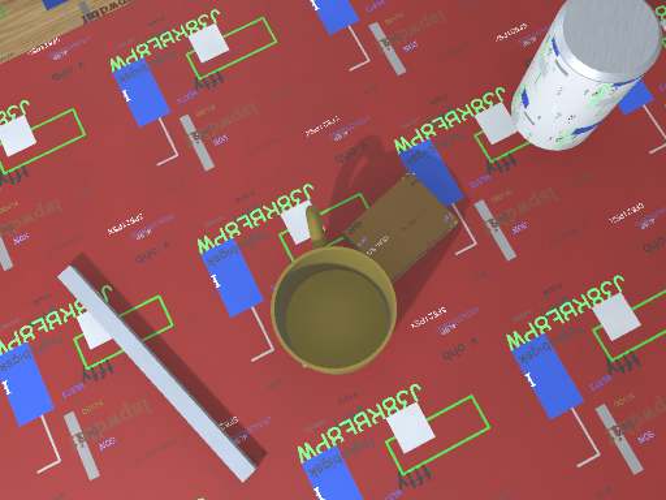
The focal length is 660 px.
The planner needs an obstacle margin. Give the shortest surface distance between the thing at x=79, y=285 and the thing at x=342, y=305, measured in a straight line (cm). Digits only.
7.4
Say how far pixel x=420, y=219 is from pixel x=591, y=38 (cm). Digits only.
16.6
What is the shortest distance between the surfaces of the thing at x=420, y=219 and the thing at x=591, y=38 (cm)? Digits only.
8.7
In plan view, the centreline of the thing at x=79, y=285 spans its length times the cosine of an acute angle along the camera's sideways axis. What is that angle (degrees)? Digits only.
45
